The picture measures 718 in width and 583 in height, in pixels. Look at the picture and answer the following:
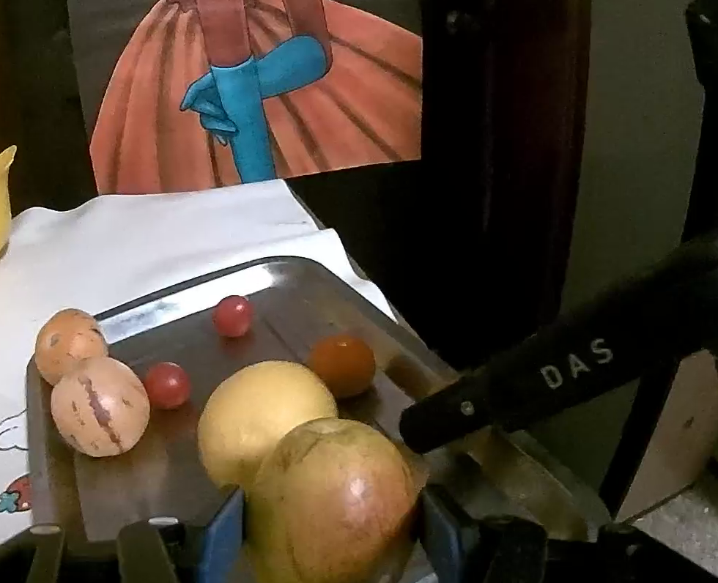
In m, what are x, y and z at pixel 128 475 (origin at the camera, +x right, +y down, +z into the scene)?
(-0.109, 0.085, 0.229)

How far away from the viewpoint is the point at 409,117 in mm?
1000

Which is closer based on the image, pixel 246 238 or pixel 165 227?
pixel 246 238

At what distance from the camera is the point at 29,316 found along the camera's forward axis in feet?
1.236

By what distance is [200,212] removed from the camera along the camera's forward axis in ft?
1.820

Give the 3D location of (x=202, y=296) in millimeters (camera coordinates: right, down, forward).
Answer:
(-107, 2, 363)

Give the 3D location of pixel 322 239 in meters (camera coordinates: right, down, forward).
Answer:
(-0.030, -0.043, 0.445)

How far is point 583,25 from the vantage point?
71.1 centimetres

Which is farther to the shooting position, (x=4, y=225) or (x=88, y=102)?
(x=88, y=102)

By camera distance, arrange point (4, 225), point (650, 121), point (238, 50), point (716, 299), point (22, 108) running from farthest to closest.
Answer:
point (238, 50), point (22, 108), point (650, 121), point (4, 225), point (716, 299)

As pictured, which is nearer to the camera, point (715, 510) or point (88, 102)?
point (88, 102)

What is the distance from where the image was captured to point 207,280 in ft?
1.200

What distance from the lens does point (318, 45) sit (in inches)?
34.33

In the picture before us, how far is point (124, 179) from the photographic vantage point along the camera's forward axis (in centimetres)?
84.0

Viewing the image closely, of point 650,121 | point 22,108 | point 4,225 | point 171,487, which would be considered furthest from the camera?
point 22,108

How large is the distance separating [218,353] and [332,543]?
0.687 feet

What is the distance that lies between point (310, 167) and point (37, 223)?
1.699 feet

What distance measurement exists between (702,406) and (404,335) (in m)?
0.778

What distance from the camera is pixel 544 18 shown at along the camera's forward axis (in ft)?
2.608

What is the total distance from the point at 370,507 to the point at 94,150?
848 millimetres

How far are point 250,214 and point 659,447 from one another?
29.41 inches

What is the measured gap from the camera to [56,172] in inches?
30.86

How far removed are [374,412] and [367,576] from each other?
140mm
